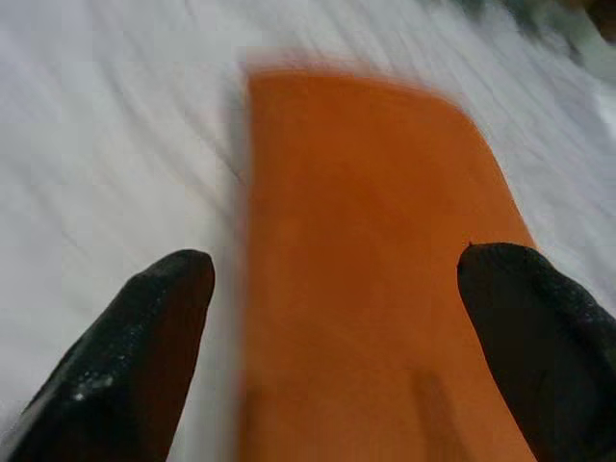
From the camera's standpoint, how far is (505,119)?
56.3 cm

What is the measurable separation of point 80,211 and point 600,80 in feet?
3.269

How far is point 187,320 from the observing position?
0.273 feet

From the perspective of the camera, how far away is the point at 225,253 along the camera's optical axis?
26.9 centimetres

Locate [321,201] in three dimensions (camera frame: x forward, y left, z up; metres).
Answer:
(0.224, -0.006, 0.017)

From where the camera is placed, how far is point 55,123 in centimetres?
25.9

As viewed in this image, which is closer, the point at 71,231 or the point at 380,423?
the point at 380,423

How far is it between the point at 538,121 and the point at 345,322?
57.7 cm

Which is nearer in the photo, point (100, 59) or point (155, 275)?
point (155, 275)

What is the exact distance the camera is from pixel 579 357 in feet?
0.199

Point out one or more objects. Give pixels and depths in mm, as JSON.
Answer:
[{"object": "orange towel", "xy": [375, 251], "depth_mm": 200}]

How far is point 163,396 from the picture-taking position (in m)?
0.069

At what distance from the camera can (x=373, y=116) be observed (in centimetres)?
27.1

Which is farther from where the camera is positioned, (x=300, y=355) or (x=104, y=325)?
(x=300, y=355)

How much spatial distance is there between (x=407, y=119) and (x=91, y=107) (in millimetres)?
225

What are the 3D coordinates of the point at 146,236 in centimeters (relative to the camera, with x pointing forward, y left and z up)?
(25.0, 10.5, -0.3)

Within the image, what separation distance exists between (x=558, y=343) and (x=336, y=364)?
0.115m

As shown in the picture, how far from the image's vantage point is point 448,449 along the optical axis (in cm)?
14.6
